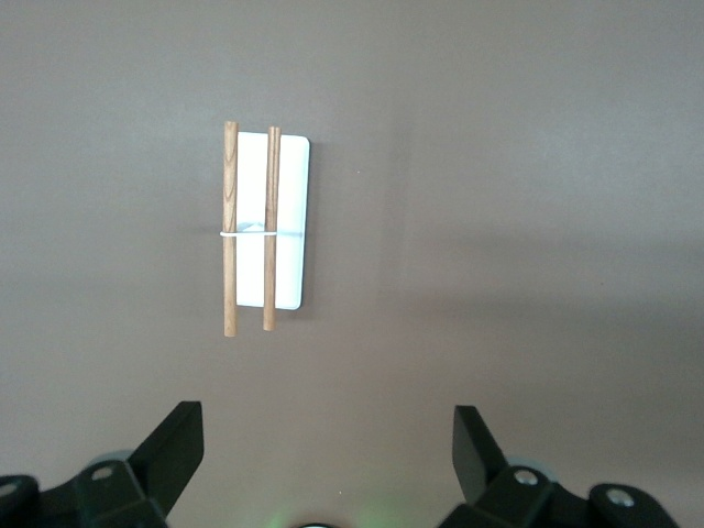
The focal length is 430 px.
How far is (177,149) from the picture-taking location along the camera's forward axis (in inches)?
22.78

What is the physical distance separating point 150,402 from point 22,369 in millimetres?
201

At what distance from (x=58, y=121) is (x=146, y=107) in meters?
0.125

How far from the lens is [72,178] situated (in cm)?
59.1

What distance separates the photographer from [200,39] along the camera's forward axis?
0.550 metres

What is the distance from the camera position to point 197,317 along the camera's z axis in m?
0.625

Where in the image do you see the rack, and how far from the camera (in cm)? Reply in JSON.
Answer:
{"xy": [289, 220], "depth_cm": 58.9}

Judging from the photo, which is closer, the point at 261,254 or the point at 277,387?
the point at 261,254

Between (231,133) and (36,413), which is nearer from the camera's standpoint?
(231,133)

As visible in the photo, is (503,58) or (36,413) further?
(36,413)

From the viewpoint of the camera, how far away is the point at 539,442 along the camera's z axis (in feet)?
2.111

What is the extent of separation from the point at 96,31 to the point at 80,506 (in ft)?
2.121

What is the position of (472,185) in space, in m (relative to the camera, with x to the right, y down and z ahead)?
(0.158, -0.113, 0.575)

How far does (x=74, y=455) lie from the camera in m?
0.676

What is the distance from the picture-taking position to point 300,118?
1.856 feet

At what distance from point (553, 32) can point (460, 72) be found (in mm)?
125

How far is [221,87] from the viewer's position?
56.1cm

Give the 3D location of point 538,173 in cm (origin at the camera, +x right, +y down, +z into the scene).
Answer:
(24.5, -12.8, 56.8)
